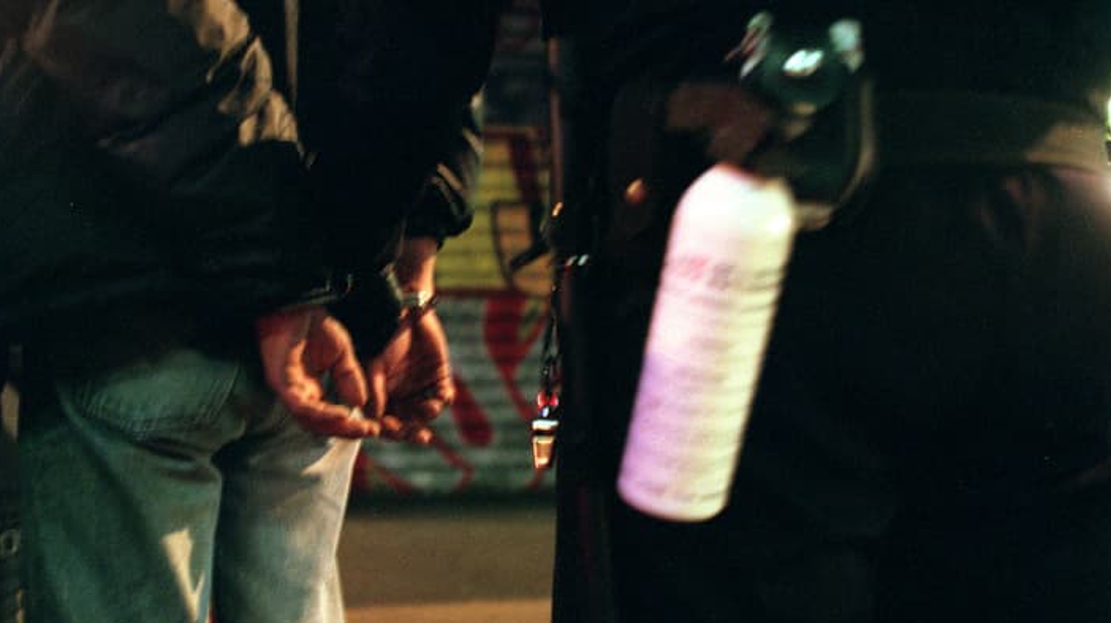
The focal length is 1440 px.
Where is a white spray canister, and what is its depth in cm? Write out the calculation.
Location: (708, 343)
Endpoints: (663, 517), (749, 173)
Apparent size = √((749 - 663)² + (517 - 173)²) = 355 px
True size ≈ 24.3 cm
Distance = focal length · true size / apparent size = 1440 · 24.3 / 355 = 98.6 cm
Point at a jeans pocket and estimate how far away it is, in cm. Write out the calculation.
Location: (155, 394)
Endpoints: (62, 399), (235, 383)
Apparent size = √((235 - 62)² + (399 - 383)²) = 174 px
True size ≈ 14.8 cm
Distance = focal length · true size / apparent size = 1440 · 14.8 / 174 = 122.5 cm
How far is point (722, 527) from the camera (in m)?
1.031
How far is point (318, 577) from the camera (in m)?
1.449
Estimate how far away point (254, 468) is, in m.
1.385
